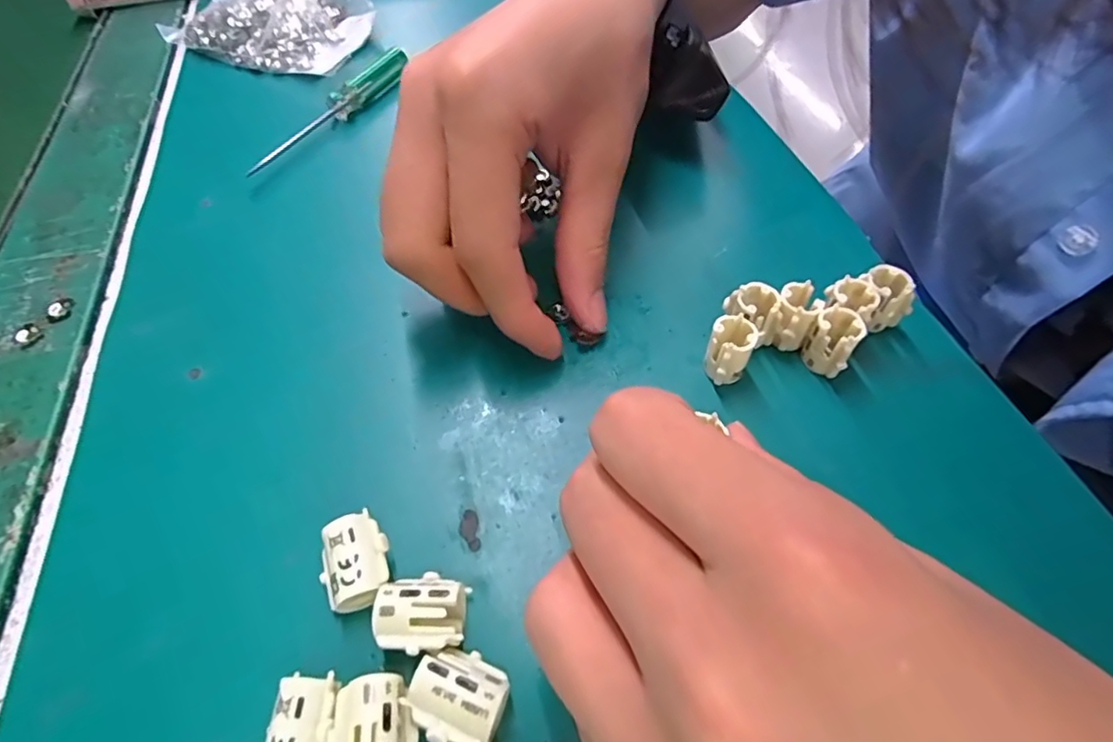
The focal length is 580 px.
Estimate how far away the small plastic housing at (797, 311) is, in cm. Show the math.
Edge pixels: (805, 280), (792, 351)
True span across the view ~ 2.5 cm
Apparent span = sqrt((805 - 792)**2 + (351 - 280)**2) = 72 px
Depth = focal length * true span / apparent span = 580 * 2.5 / 72 = 20.1 cm
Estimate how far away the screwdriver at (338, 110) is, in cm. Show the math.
Edge pixels: (248, 176), (408, 56)
True span across the view ~ 10.4 cm
Apparent span = sqrt((408 - 248)**2 + (176 - 56)**2) = 200 px
Depth = focal length * true span / apparent span = 580 * 10.4 / 200 = 30.2 cm
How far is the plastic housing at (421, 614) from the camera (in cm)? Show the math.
Edge pixels: (371, 614), (466, 614)
True span across the view ~ 2.5 cm
Apparent span = 466 - 371 = 95 px
Depth = focal length * true span / apparent span = 580 * 2.5 / 95 = 15.3 cm
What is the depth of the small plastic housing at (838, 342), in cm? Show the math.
Edge pixels: (849, 308), (818, 374)
True span across the view ~ 2.5 cm
Apparent span = sqrt((849 - 818)**2 + (374 - 308)**2) = 73 px
Depth = focal length * true span / apparent span = 580 * 2.5 / 73 = 19.9 cm
